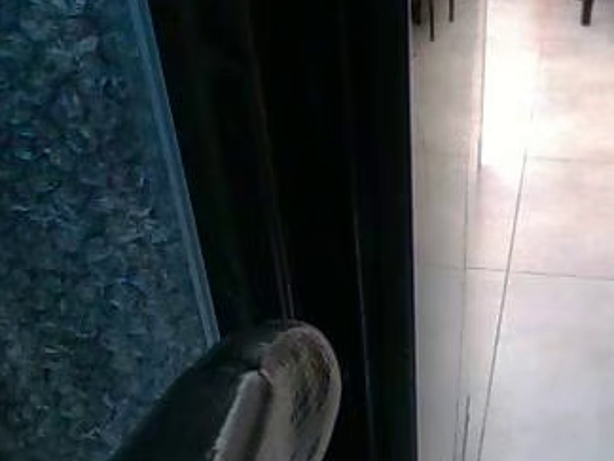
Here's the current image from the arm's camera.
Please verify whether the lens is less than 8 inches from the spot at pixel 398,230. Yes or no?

No

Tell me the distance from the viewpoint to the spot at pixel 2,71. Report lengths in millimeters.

~267 millimeters

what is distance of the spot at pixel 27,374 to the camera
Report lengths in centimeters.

~33.1 centimeters

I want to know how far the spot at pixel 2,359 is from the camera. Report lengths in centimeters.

~32.6 centimeters

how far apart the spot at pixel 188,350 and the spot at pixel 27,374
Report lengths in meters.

~0.066 meters

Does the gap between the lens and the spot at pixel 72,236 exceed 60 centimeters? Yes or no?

No

